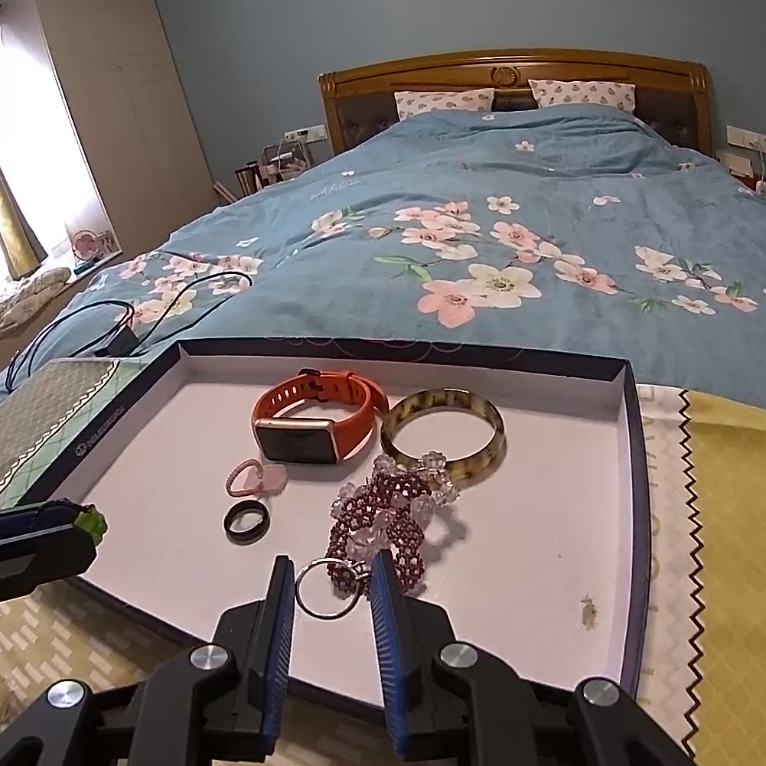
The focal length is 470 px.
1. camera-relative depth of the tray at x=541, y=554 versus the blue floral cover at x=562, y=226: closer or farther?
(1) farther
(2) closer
2
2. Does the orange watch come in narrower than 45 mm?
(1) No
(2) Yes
1
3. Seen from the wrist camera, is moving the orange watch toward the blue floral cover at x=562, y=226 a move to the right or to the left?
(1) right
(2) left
1
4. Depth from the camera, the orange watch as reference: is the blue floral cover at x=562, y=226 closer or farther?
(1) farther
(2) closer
1
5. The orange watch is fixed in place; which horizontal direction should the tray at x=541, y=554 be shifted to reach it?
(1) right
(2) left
2
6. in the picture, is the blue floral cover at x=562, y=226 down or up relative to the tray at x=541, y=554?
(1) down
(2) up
2
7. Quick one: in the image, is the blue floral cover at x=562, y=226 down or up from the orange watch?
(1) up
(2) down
1
